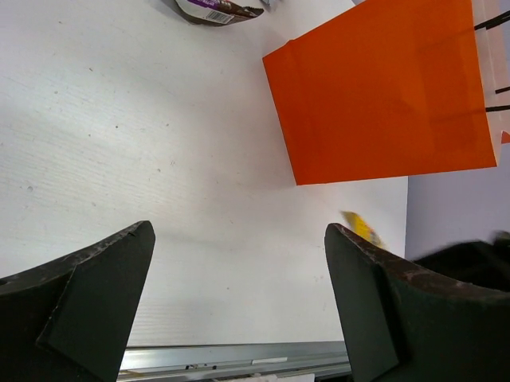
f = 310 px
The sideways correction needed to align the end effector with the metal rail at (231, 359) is 2 centimetres left.
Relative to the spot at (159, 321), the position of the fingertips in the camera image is higher.
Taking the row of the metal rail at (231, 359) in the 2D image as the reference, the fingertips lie above it.
